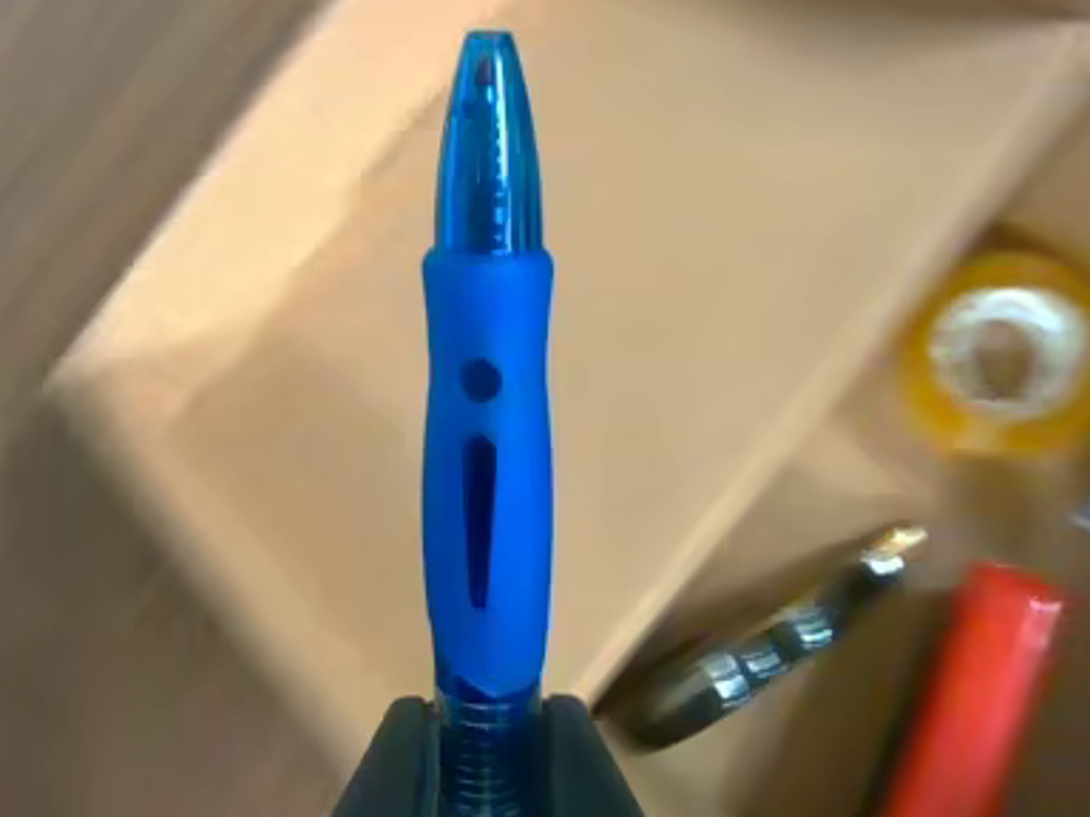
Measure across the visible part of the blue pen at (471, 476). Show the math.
Actual size ≈ 1.1 cm
Edges: (424, 476), (552, 476)
Size in the image = 552 − 424 = 128 px
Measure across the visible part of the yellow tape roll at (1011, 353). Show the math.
Actual size ≈ 5.6 cm
Edges: (1011, 251), (1011, 452)
Size in the image = 452 − 251 = 201 px
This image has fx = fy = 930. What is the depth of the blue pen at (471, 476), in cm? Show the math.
Distance from the camera = focal length × actual size ÷ size in the image = 930 × 1.1 ÷ 128 = 8.0 cm
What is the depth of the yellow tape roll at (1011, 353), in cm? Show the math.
Distance from the camera = focal length × actual size ÷ size in the image = 930 × 5.6 ÷ 201 = 25.9 cm
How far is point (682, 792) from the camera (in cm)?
27.4
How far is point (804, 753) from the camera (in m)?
0.267
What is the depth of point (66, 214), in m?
0.362
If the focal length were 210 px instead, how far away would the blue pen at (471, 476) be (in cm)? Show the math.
Distance from the camera = focal length × actual size ÷ size in the image = 210 × 1.1 ÷ 128 = 1.8 cm
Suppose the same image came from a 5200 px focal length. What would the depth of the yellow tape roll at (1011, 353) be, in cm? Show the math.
Distance from the camera = focal length × actual size ÷ size in the image = 5200 × 5.6 ÷ 201 = 144.9 cm
